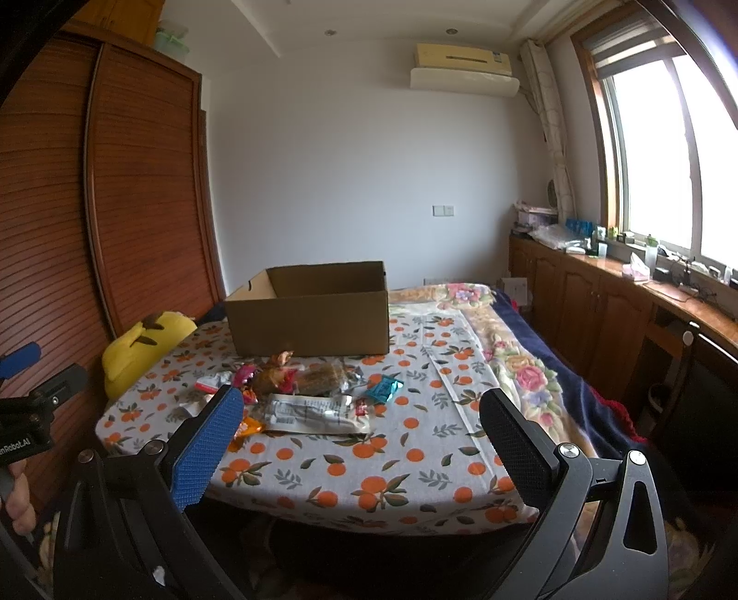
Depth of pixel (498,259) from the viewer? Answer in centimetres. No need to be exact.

221 cm

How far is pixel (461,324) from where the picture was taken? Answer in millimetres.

606 mm

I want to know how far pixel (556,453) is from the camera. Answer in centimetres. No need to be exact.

6 cm

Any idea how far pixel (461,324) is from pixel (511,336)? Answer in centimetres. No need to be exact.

55 cm

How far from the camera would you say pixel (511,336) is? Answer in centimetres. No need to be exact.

101 cm

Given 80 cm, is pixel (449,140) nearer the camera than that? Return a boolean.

false

